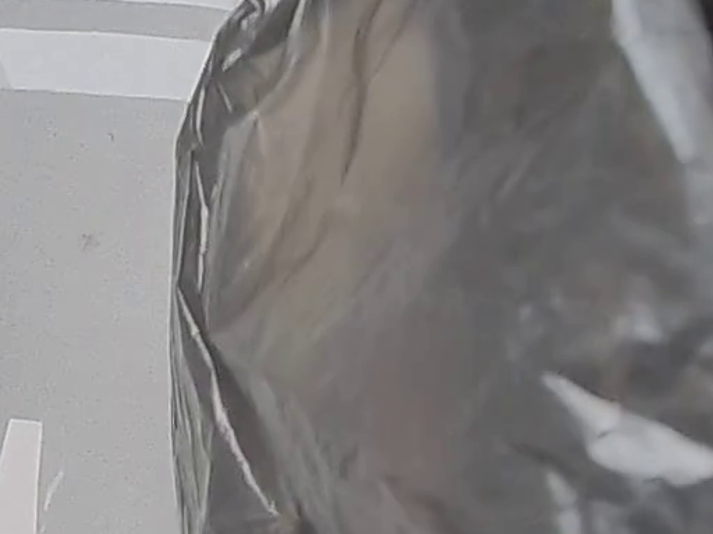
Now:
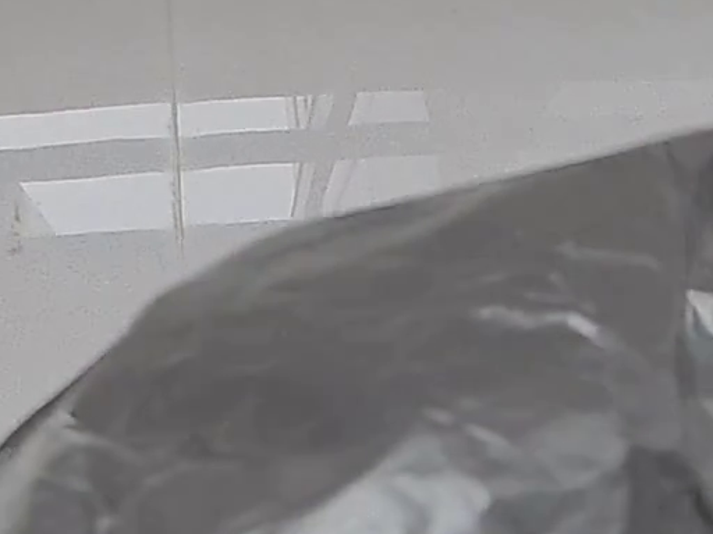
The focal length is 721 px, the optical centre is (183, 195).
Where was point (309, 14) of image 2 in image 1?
out of view
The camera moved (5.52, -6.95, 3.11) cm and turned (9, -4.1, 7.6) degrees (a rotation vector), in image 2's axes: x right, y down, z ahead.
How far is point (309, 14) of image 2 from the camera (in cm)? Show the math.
In image 1: out of view, so can't triangulate
Estimated depth ≈ 38.8 cm
